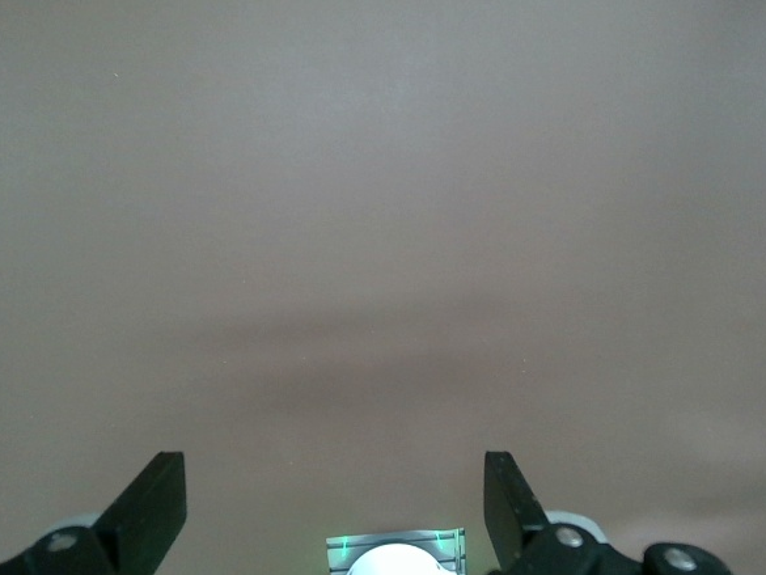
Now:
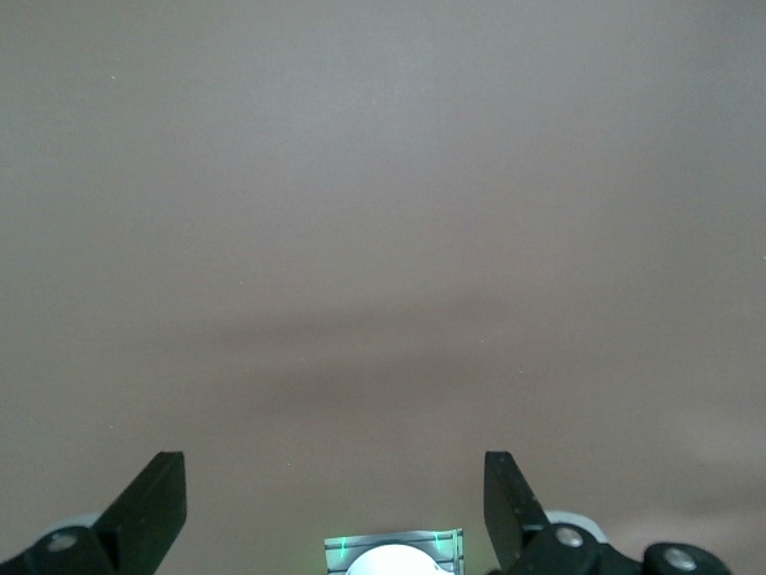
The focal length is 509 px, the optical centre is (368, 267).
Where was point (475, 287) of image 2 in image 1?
[478, 287]
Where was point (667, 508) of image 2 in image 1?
[667, 508]
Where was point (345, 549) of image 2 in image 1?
[346, 548]
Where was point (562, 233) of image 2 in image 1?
[564, 234]
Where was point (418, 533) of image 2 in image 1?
[420, 533]
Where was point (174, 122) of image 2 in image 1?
[177, 121]
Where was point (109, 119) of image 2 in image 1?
[111, 118]
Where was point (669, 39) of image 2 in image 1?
[672, 40]
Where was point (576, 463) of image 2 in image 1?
[577, 462]
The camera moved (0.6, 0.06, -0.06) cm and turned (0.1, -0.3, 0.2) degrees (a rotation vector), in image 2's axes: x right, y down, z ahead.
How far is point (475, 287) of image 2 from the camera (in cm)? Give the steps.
Same point in image 1: (478, 287)
Lens distortion: small
Corrected for the turn = (478, 287) rotated by (-0.1, 0.3, -0.2) degrees = (481, 288)
Shift in x = 481 - 475 = 6 px, too small to triangulate
Depth by eye: about 65.1 cm
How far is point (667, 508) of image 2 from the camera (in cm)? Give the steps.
Same point in image 1: (667, 508)
Lens distortion: small
Corrected for the turn = (667, 508) rotated by (-0.1, 0.3, -0.2) degrees = (672, 509)
Shift in x = 672 - 667 = 5 px, too small to triangulate
Depth by eye: about 71.4 cm
